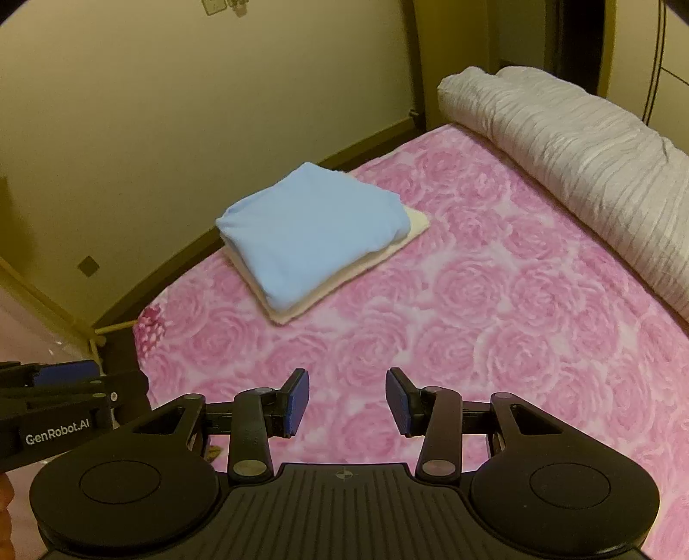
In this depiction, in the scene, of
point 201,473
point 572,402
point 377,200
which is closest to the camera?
point 201,473

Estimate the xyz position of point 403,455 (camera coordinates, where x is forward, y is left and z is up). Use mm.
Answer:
(388, -90, -211)

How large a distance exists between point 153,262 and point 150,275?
0.221 ft

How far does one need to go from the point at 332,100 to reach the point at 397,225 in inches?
44.27

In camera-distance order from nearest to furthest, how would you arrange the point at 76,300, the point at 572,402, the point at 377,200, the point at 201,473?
the point at 201,473 < the point at 572,402 < the point at 377,200 < the point at 76,300

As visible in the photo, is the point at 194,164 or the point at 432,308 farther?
the point at 194,164

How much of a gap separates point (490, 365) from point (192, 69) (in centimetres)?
130.3

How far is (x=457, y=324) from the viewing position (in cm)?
46.9

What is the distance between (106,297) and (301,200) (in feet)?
4.24

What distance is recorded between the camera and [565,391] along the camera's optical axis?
0.37 meters

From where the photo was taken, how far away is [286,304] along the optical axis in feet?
1.52

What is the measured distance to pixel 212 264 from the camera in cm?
61.0

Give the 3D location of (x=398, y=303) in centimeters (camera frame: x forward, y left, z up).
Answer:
(50.5, -9.8, -0.9)

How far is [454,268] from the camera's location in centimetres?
52.2

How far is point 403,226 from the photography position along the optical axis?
1.703ft

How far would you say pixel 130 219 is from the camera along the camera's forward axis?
1137 mm

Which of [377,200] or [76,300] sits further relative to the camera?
[76,300]

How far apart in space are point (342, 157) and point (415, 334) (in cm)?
131.8

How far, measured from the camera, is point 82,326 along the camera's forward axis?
103.6 centimetres

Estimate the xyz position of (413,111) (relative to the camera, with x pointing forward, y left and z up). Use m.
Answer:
(1.550, -0.430, 1.036)

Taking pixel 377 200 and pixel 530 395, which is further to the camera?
pixel 377 200

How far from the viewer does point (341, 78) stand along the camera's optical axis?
1236mm

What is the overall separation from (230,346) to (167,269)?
1095 mm
